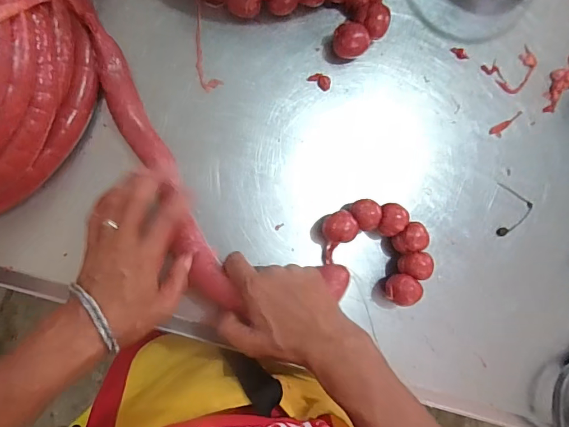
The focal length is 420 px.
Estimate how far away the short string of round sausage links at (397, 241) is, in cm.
45.7
